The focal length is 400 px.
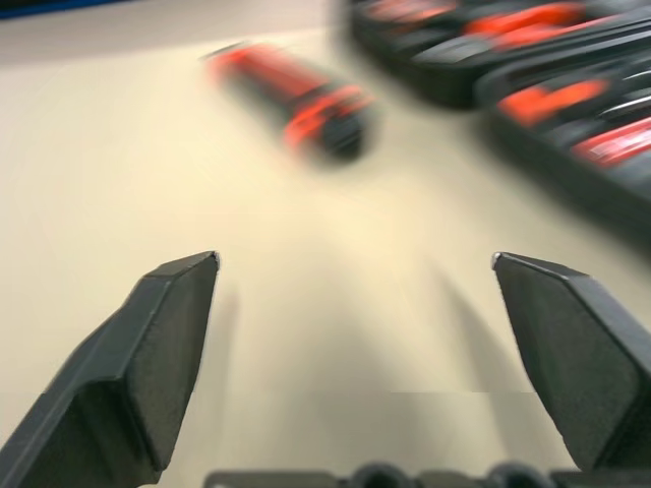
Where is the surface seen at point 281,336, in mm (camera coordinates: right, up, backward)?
(-14, -28, -124)

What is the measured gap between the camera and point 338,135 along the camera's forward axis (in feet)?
0.612

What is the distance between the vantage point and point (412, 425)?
10.4 centimetres

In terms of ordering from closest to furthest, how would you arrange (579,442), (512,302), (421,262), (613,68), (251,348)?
(579,442) < (512,302) < (251,348) < (421,262) < (613,68)

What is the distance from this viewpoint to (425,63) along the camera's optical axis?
21.2 centimetres

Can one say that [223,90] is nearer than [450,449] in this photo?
No

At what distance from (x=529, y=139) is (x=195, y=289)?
0.150m

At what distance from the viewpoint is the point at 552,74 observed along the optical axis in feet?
0.665

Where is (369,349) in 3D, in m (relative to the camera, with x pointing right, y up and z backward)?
(0.013, -0.031, -0.120)

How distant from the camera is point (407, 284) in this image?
0.136 meters

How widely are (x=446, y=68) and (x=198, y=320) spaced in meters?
0.185

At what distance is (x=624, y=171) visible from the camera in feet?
0.477

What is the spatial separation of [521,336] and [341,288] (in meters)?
0.059

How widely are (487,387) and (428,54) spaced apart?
0.182m

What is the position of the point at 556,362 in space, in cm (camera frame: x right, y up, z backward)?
(4.4, -2.2, -7.7)

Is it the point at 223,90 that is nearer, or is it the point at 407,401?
the point at 407,401

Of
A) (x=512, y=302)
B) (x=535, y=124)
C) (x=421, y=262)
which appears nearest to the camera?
(x=512, y=302)

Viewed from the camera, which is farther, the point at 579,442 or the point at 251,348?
the point at 251,348

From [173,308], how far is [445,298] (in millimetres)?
89

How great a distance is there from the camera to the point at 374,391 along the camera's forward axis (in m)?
0.111

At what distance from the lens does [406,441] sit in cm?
10.1

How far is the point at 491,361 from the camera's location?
0.381 ft

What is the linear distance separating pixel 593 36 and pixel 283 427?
10.33 inches
